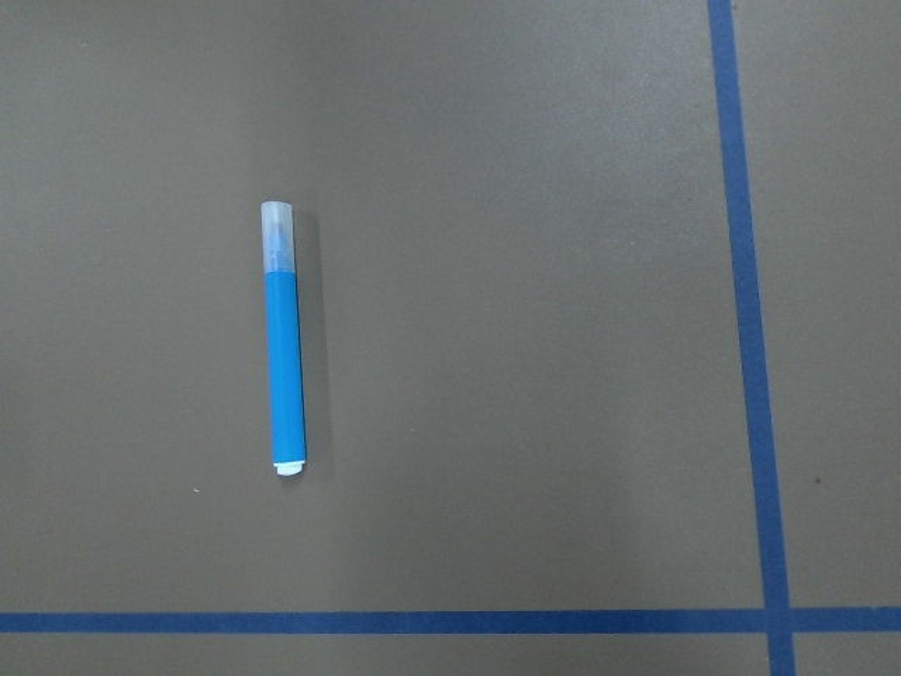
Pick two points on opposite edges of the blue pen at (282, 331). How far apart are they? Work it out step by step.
Physical span: about 13.5 cm
Opposite edges: (276, 201), (290, 475)
Apparent span = sqrt((290 - 276)^2 + (475 - 201)^2) = 274 px
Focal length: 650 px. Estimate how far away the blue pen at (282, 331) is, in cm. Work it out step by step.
Depth = focal length * physical span / apparent span = 650 * 13.5 / 274 = 32.0 cm
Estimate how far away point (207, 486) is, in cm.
32.8
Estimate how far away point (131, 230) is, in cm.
35.0
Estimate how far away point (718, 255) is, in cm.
29.2
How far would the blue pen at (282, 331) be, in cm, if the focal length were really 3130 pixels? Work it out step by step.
Depth = focal length * physical span / apparent span = 3130 * 13.5 / 274 = 154.2 cm
